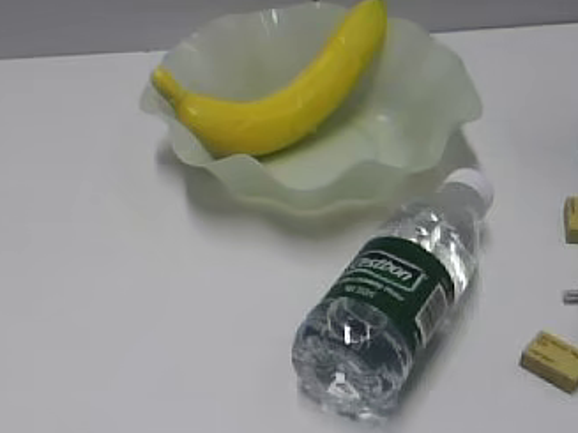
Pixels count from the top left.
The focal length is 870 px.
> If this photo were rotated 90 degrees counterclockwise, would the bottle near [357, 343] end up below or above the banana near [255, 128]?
above
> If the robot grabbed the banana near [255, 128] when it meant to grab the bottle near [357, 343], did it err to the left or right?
left
